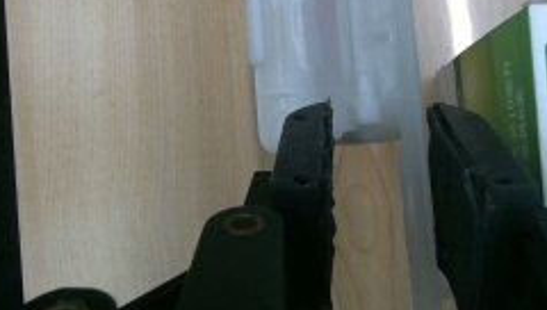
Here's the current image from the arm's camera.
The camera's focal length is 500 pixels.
### Depth check: which is nearer the camera, the spot at (1, 245) or the spot at (26, 39)?
(A) the spot at (1, 245)
(B) the spot at (26, 39)
(B)

### What is the true 3D distance from the spot at (90, 183) to the spot at (425, 74)?
(A) 3.1 inches
(B) 8.9 inches
(C) 5.2 inches
(D) 1.8 inches
(C)

### What is the depth value of the spot at (425, 74)?
(A) 4.7 inches
(B) 7.0 inches
(B)

### quick check: the spot at (90, 183) or the spot at (532, 115) closer to cam?
(A) the spot at (532, 115)
(B) the spot at (90, 183)
(A)

